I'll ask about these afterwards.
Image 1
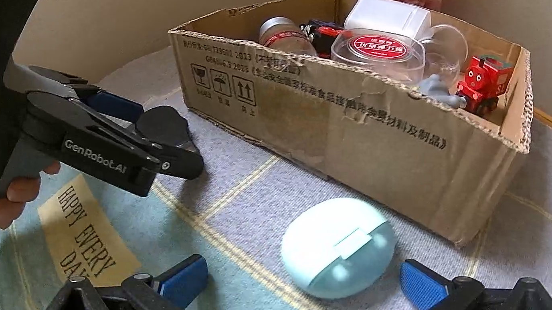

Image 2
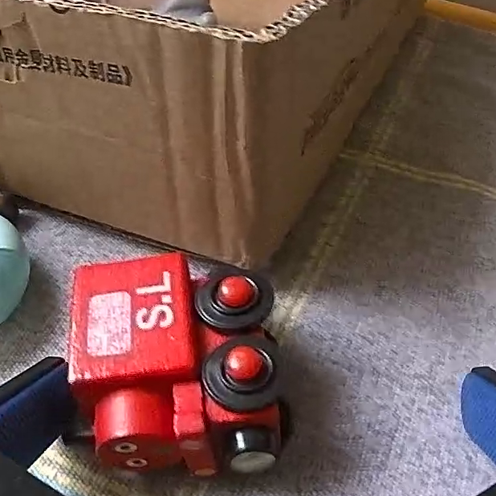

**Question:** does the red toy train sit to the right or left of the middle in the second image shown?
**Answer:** left

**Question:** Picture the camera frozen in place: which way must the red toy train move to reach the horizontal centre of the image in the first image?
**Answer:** left

